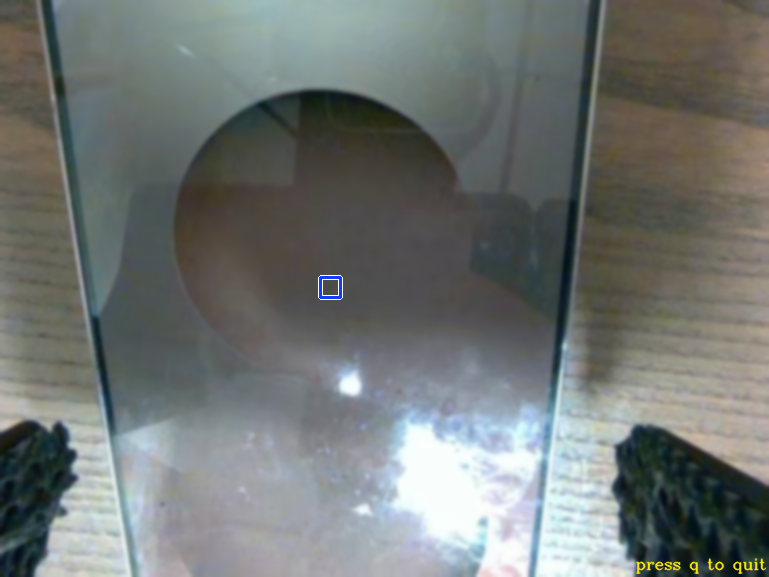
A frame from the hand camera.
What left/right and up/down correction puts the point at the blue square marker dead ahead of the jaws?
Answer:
The offset is 0.1 cm to the left and 2.5 cm up.
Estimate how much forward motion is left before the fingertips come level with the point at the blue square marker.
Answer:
Estimated 1.2 cm.
